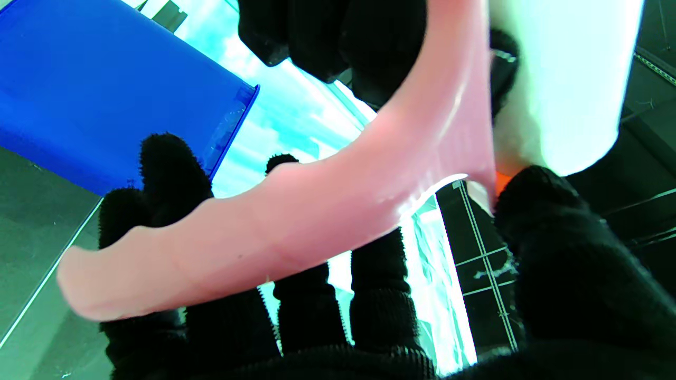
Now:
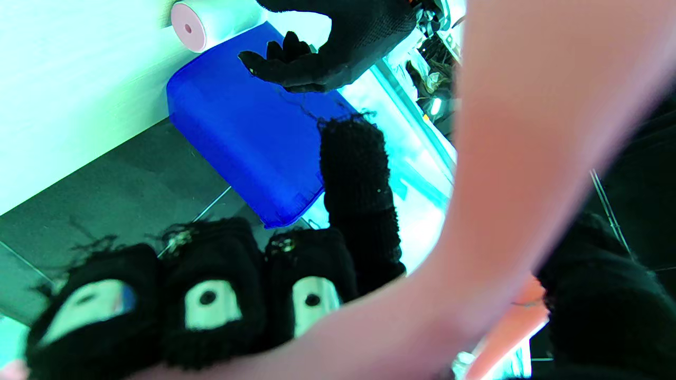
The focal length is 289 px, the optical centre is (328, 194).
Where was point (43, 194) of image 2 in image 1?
out of view
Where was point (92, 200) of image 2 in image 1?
out of view
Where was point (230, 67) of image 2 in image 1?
[34, 43]
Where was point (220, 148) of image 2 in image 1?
[59, 155]
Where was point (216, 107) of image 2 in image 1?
[28, 102]
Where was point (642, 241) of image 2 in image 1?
hidden
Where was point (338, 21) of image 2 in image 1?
out of view
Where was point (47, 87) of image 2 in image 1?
out of view
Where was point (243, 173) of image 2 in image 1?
[105, 180]
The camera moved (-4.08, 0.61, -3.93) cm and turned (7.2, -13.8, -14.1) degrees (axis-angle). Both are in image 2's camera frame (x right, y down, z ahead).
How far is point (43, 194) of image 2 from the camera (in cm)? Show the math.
Same point in image 1: out of view, so can't triangulate
Estimated depth ≈ 40.0 cm
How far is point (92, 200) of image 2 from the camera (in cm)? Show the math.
Same point in image 1: out of view, so can't triangulate
Estimated depth ≈ 42.8 cm
